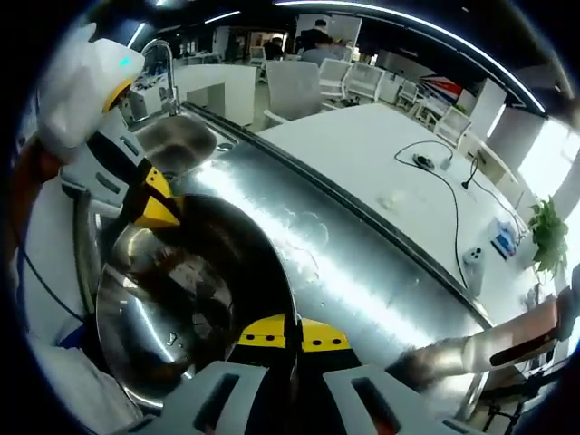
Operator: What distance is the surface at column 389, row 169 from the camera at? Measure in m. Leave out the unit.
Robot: 0.501
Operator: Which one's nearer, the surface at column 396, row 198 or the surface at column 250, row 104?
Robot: surface at column 396, row 198
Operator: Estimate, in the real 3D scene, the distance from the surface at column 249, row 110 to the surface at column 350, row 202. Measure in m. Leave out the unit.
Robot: 2.100
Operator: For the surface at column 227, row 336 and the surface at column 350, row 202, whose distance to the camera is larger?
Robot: surface at column 350, row 202
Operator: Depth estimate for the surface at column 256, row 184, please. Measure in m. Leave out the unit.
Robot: 0.315
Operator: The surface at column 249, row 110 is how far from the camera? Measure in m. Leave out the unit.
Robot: 1.855
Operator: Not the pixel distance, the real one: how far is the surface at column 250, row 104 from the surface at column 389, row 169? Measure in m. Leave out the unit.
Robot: 1.938
